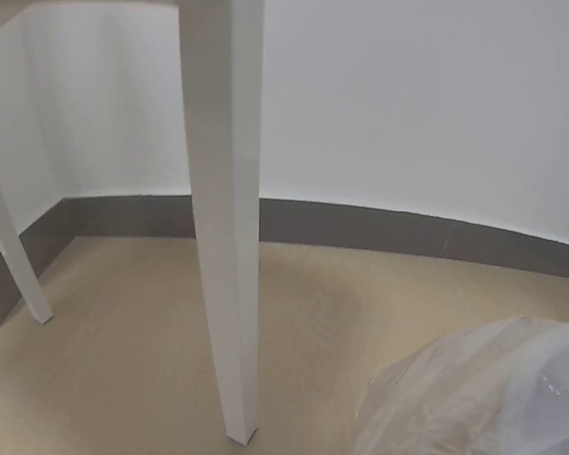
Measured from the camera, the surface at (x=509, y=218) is 0.584 m away.
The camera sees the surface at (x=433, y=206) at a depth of 0.582 m.
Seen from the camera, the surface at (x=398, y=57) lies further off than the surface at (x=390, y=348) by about 0.064 m.
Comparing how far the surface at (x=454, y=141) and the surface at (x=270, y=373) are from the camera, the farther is the surface at (x=454, y=141).
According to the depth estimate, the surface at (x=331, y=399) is 0.322 m from the camera.
